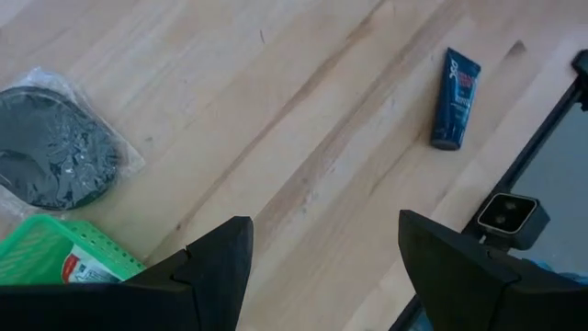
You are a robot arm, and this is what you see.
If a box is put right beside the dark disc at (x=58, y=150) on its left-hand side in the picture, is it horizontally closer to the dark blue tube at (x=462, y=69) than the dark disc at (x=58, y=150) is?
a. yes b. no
b
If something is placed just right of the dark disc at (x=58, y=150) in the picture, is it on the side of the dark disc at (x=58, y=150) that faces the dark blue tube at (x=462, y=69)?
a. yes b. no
a
